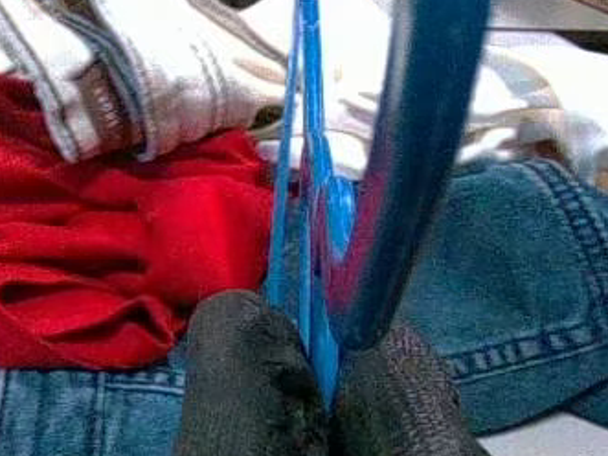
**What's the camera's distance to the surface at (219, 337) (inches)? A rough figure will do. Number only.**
3

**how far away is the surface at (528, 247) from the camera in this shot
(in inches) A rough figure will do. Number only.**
11

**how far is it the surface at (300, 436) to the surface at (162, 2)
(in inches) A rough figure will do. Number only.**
9

